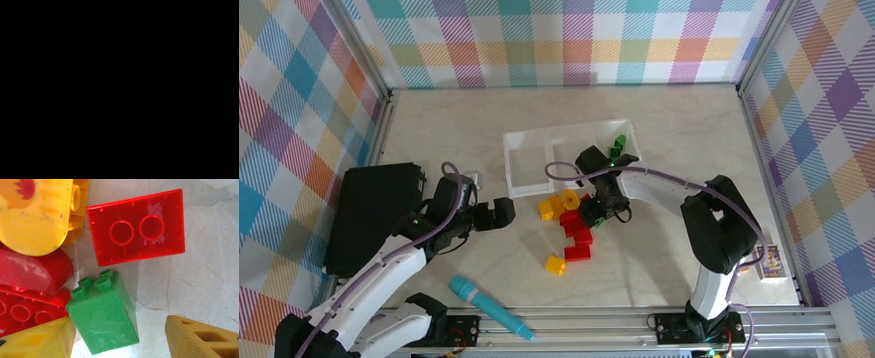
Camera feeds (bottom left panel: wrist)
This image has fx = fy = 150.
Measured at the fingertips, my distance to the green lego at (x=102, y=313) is 1.8 cm.
